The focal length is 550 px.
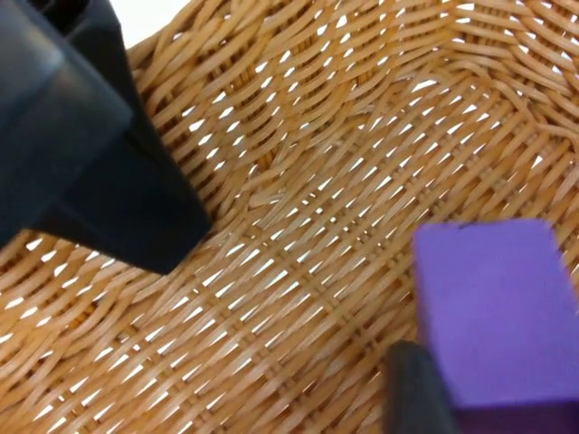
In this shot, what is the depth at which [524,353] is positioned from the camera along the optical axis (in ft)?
0.349

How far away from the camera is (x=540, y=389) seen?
10.1 cm

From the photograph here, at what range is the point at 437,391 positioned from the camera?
93 millimetres

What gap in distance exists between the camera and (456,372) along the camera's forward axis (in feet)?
0.345

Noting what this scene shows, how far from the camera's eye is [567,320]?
4.37 inches

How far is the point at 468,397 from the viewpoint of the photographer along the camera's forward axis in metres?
0.102

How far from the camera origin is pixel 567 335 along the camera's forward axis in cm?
10.8

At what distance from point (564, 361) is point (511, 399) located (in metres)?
0.014

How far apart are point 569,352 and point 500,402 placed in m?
0.018

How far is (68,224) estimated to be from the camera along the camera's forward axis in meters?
0.137

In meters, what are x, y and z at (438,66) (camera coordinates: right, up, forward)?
(0.065, 0.072, 0.240)

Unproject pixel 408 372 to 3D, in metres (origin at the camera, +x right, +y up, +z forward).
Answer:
(0.021, -0.025, 0.099)

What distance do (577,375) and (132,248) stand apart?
0.376 feet
